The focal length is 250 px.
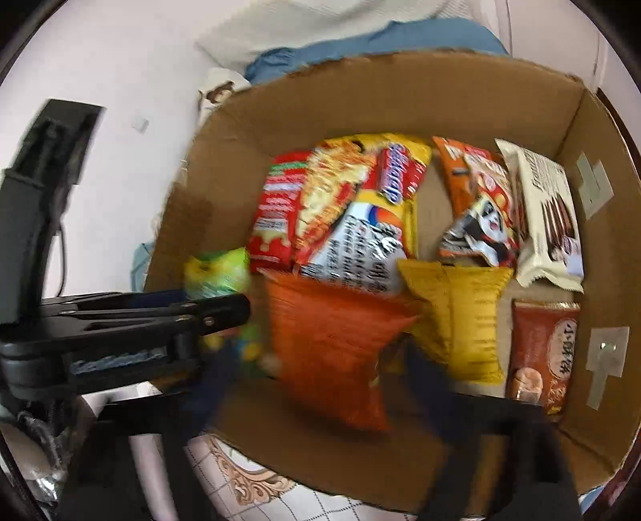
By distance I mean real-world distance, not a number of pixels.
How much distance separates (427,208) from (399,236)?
0.05 meters

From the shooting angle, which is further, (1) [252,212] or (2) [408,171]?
(1) [252,212]

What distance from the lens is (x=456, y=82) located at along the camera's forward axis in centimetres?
11.8

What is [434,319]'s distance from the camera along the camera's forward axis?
13.3 cm

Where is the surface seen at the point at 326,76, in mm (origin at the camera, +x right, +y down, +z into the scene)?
(4, -145, 144)

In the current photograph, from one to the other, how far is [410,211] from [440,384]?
0.14 metres

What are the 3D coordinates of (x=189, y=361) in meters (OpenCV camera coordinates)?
(-0.043, 0.029, 0.069)

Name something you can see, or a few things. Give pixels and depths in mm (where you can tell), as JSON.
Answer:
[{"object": "cream wafer pack", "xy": [540, 216]}, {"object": "orange panda-print packet", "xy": [480, 209], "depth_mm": 132}, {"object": "yellow snack bag", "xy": [473, 320], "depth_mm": 117}, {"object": "brown biscuit pack", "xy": [540, 353]}, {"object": "orange snack bag", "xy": [332, 353]}]

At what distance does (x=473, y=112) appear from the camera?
137 mm

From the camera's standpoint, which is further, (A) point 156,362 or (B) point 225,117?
(B) point 225,117

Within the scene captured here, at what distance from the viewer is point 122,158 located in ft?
2.36

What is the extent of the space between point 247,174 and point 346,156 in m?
0.11

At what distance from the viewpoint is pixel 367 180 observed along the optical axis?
0.580 feet

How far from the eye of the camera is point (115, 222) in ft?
2.42

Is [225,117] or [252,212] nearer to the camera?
[225,117]

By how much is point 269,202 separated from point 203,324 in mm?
170

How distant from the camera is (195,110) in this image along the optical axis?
100.1 centimetres

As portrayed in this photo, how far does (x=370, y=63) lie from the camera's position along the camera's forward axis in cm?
12.5
